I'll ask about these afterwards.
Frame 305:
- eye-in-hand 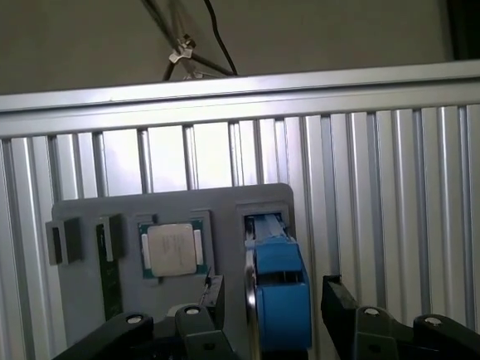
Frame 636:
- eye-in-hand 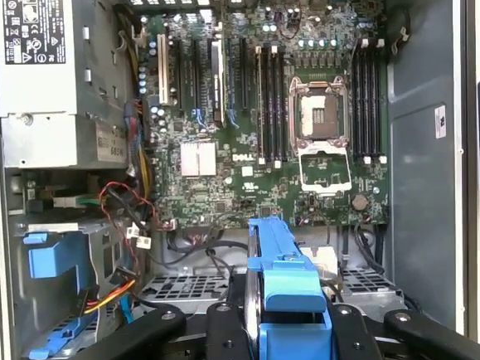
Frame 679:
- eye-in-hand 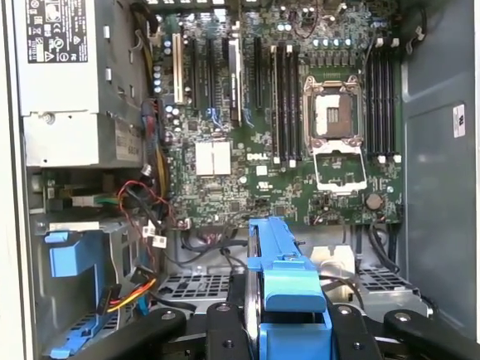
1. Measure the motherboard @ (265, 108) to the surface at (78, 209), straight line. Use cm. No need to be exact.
25 cm
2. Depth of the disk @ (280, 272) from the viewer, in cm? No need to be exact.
11 cm
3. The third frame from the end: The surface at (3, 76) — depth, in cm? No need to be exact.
112 cm
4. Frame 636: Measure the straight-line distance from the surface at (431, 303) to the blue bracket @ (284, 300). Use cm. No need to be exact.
32 cm
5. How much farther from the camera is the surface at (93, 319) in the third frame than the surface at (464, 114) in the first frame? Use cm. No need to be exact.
5 cm
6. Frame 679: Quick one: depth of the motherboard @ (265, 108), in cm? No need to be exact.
44 cm
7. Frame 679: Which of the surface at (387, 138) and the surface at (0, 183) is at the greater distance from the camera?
the surface at (387, 138)
